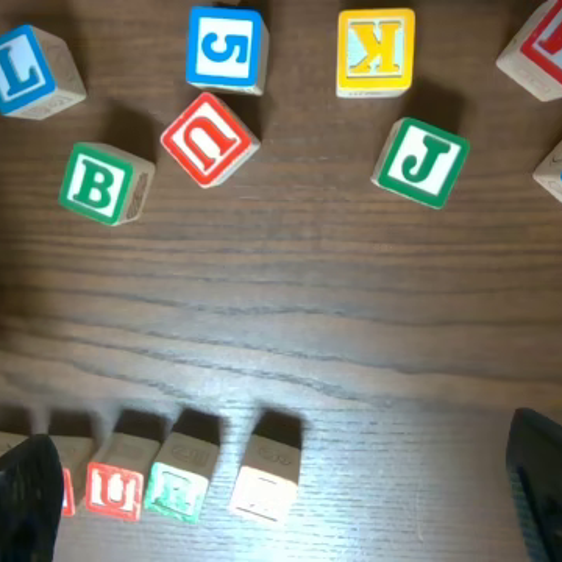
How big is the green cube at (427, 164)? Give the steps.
Real span ≈ 3.2 cm
Edges: (384, 147), (456, 176)
Apparent span = √((456 − 384)² + (176 − 147)²) = 78 px
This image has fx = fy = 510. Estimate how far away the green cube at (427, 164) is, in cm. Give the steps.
Distance = focal length × real span / apparent span = 510 × 3.2 / 78 = 20.9 cm
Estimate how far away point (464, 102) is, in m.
0.230
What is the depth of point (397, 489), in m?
0.278
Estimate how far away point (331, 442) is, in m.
0.277
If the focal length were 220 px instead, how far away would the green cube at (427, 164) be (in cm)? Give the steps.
Distance = focal length × real span / apparent span = 220 × 3.2 / 78 = 9.0 cm
